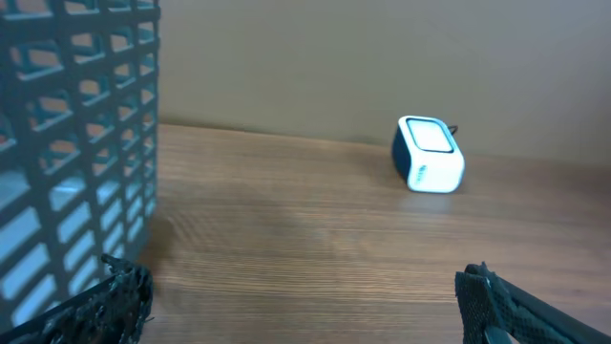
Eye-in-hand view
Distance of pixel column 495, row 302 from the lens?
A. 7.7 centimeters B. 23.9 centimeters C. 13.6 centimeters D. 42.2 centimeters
A. 7.7 centimeters
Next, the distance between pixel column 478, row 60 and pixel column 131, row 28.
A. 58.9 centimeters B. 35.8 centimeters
A. 58.9 centimeters
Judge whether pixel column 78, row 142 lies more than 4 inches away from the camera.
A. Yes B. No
A. Yes
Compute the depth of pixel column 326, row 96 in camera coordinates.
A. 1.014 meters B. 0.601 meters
B. 0.601 meters
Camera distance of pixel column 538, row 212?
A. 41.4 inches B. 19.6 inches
B. 19.6 inches
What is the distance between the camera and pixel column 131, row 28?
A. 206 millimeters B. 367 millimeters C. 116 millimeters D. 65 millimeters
A. 206 millimeters
